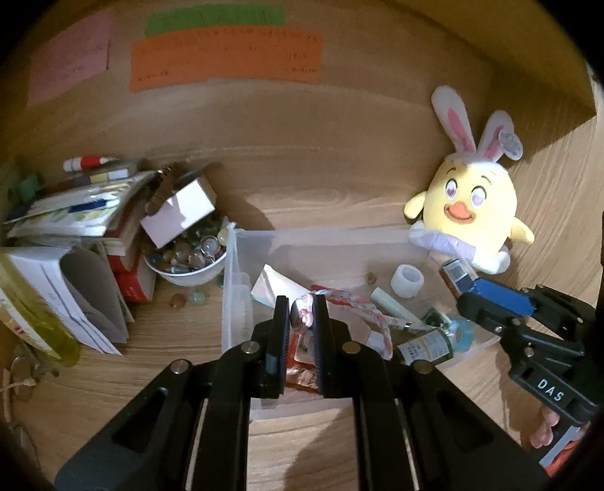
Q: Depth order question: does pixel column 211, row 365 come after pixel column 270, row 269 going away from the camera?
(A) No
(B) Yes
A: A
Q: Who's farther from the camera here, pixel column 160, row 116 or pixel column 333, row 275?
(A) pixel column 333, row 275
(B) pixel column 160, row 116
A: A
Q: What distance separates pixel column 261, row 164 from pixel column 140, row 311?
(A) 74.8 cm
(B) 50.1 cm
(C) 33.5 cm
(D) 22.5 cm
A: D
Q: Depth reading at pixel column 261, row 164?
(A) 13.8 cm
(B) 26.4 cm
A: B
